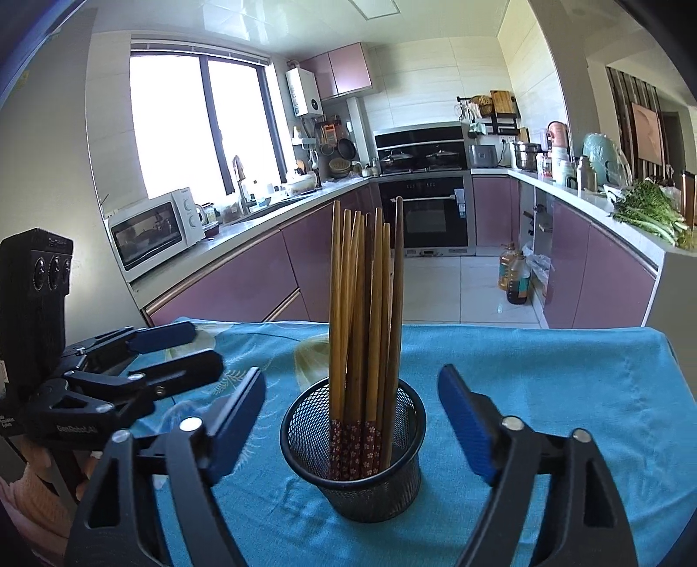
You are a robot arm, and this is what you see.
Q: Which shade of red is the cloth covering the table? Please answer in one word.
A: Blue
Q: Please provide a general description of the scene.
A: The scene shows a kitchen with purplish cabinets, a window, a microwave and an oven. In the foreground, a round holder containing chopsticks stands on a cloth-covered table. Gripper jaws are visible on either side of it, and another gripper device is held at the left.
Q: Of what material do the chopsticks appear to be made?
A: Wood or bamboo
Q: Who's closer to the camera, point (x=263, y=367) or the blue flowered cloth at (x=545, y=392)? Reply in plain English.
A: Between point (x=263, y=367) and the blue flowered cloth at (x=545, y=392), the lens is nearest to the blue flowered cloth at (x=545, y=392).
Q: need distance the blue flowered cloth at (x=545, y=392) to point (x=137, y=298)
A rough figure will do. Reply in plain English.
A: distance from the blue flowered cloth at (x=545, y=392) to point (x=137, y=298) is roughly 86 cm
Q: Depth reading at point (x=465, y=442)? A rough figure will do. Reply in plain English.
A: The z-distance from the camera to point (x=465, y=442) is 8 cm.
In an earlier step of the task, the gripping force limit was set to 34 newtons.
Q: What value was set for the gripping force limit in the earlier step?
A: The gripping force limit was set to 34 newtons.
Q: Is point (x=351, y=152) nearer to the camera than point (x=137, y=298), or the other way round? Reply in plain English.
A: Measured from the camera, the closer of point (x=137, y=298) and point (x=351, y=152) is point (x=137, y=298).
